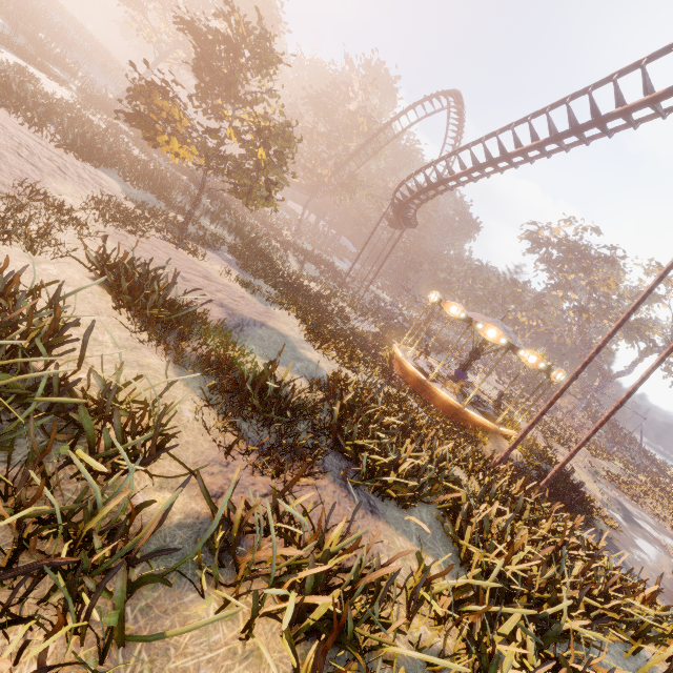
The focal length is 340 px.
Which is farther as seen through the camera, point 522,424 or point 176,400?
point 522,424

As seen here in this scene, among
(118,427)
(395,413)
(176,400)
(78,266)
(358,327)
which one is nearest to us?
(118,427)

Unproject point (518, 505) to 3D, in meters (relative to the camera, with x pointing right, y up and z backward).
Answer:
(4.41, -4.08, -8.14)

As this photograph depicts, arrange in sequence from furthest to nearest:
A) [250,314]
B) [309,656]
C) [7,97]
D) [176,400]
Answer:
[7,97] > [250,314] > [176,400] > [309,656]

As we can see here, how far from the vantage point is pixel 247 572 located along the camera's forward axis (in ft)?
11.2

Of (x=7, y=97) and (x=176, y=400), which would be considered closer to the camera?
(x=176, y=400)

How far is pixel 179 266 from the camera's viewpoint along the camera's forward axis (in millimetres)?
11352

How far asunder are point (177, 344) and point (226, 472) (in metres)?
3.37

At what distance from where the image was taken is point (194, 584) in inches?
131

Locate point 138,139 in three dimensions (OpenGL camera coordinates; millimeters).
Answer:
(-14128, 14053, -23984)

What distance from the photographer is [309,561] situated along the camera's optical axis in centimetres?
372

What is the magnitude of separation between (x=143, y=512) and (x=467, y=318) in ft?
47.6

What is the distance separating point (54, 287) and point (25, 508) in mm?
5148

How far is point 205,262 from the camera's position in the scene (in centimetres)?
1343

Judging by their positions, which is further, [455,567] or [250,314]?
[250,314]

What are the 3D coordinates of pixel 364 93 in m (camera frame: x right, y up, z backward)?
(3.54, 30.90, -42.72)

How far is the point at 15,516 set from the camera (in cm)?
257

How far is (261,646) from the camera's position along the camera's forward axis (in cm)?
280

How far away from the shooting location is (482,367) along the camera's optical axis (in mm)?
50219

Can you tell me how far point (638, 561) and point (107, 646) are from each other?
22.8 meters

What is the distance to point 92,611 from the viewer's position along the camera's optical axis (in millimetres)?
2389

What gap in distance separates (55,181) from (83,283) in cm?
610

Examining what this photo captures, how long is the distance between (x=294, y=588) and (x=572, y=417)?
57616mm
